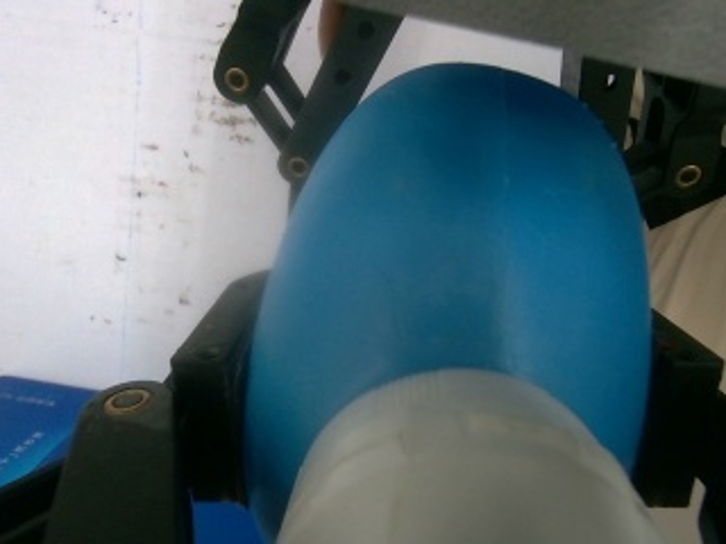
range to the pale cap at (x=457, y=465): 4.9 cm
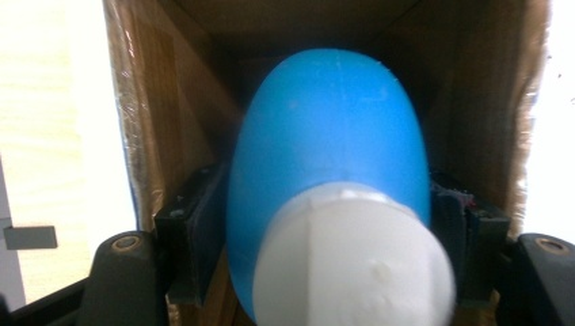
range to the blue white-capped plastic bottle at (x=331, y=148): 6.8 cm
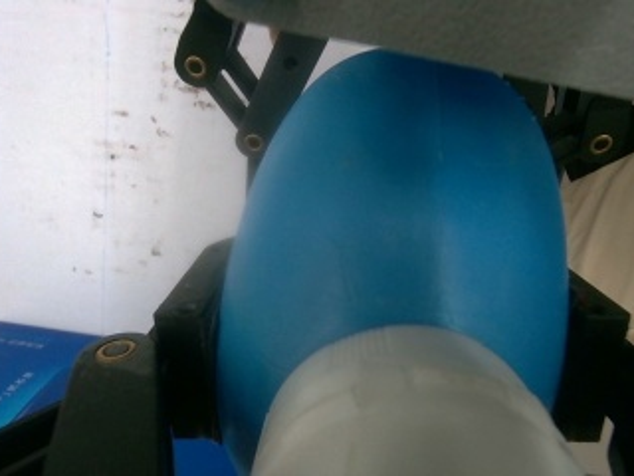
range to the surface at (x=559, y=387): 7.7 cm
